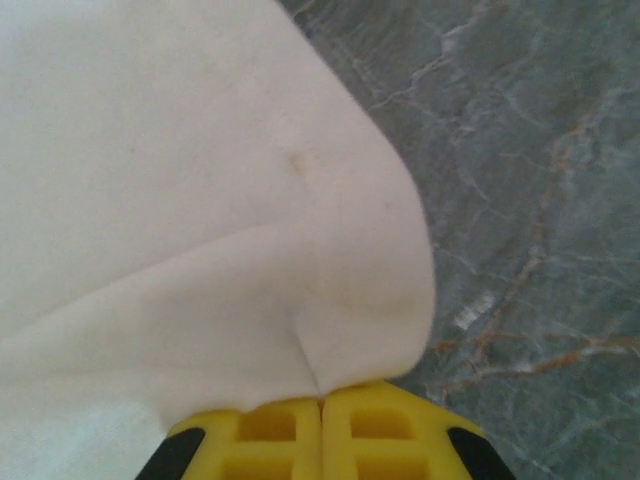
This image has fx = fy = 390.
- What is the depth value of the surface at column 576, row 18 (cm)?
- 9.5 centimeters
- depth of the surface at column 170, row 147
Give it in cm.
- 9.4 centimeters
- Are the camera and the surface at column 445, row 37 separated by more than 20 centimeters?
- no
